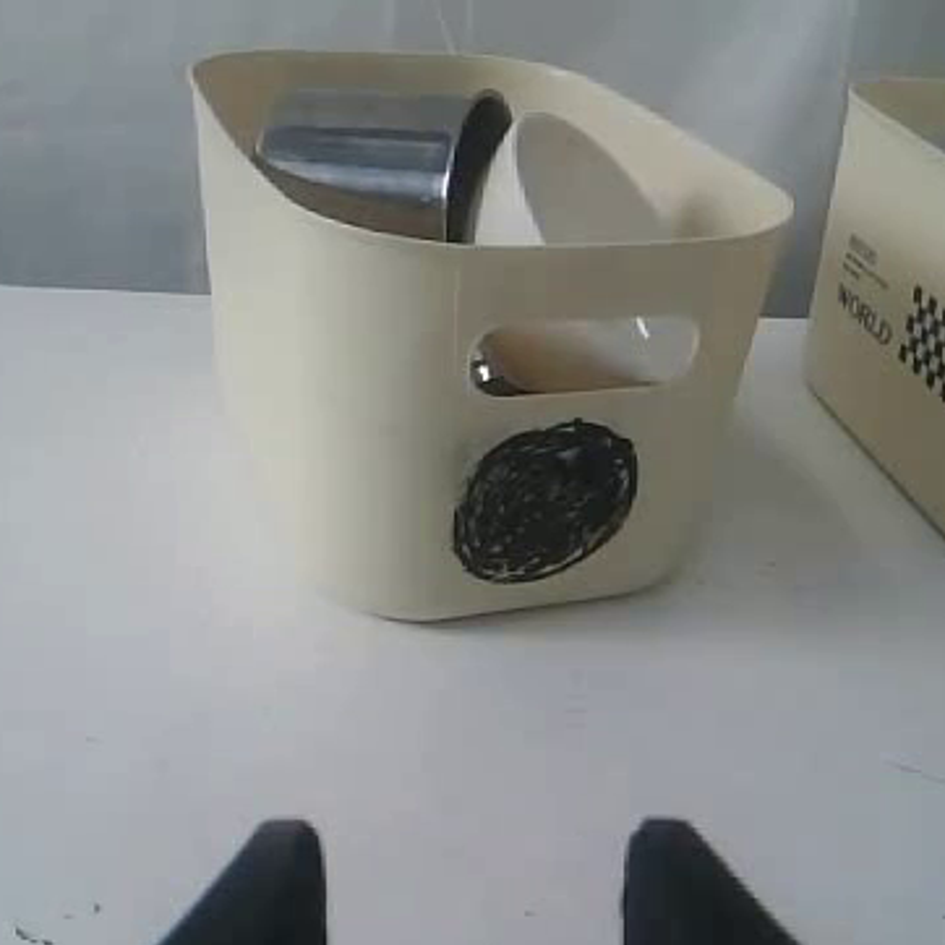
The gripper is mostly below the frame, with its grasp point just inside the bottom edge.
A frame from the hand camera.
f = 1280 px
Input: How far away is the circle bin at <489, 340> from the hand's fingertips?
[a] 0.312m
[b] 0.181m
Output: a
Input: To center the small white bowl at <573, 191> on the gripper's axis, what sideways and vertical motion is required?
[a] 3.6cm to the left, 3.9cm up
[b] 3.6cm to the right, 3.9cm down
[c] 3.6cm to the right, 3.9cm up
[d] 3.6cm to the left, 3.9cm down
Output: c
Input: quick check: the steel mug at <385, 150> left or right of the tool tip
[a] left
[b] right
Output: a
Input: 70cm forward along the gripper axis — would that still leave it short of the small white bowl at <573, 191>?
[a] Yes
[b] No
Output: b
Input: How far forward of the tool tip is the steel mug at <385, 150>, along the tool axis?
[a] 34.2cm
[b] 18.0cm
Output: a
